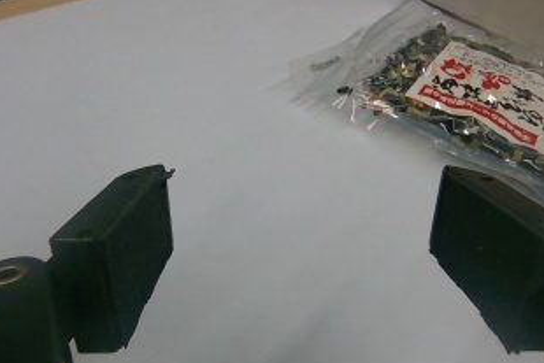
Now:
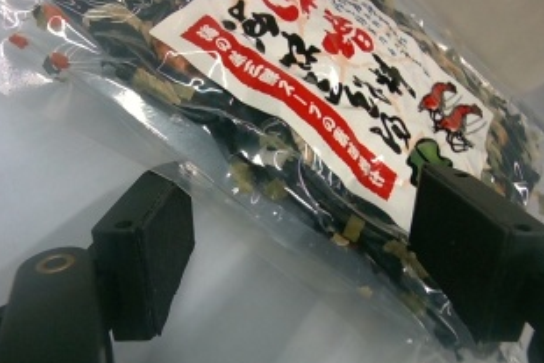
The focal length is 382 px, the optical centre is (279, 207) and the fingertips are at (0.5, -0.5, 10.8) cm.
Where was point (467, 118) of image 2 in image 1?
out of view
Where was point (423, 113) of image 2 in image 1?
out of view
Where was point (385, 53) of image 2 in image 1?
[519, 83]
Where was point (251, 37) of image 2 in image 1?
[446, 89]
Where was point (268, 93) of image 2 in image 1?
[462, 108]
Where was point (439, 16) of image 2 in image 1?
out of view
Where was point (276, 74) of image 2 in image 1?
[463, 101]
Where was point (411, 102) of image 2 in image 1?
[541, 103]
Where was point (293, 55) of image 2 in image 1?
[468, 93]
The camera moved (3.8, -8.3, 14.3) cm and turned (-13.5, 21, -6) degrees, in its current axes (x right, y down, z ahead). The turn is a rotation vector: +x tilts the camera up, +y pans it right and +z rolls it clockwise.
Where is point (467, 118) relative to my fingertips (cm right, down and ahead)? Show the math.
Match in image 1: out of view, so can't triangulate
Depth ≈ 16.3 cm
Right of the camera = (x - centre x) × depth / focal length = (467 - 279) × 16.3 / 382 = 8.0 cm
Down from the camera = (y - centre y) × depth / focal length = (118 - 207) × 16.3 / 382 = -3.8 cm
From the fingertips = (right, down, depth) - fingertips = (8.0, -3.8, 16.3) - (0.5, -0.5, 10.8) = (7.5, -3.3, 5.5) cm
Between the fingers? no
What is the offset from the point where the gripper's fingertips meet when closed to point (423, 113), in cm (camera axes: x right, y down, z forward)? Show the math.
Match in image 1: out of view, so can't triangulate
Depth ≈ 14.7 cm
Right of the camera = (x - centre x) × depth / focal length = (423 - 279) × 14.7 / 382 = 5.5 cm
Down from the camera = (y - centre y) × depth / focal length = (113 - 207) × 14.7 / 382 = -3.6 cm
From the fingertips = (right, down, depth) - fingertips = (5.5, -3.6, 14.7) - (0.5, -0.5, 10.8) = (5.0, -3.1, 3.9) cm
Between the fingers? no
